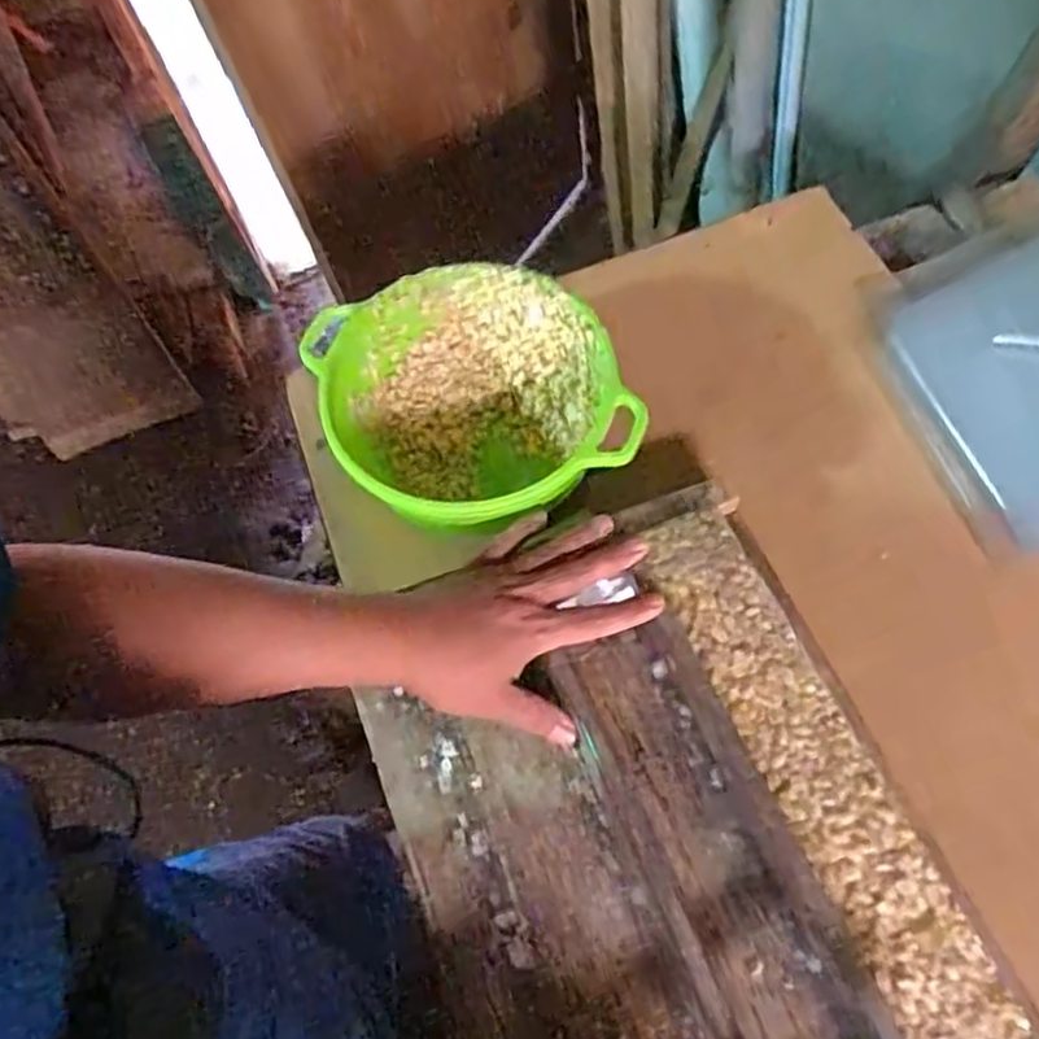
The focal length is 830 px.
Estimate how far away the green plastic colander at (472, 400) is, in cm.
63.2
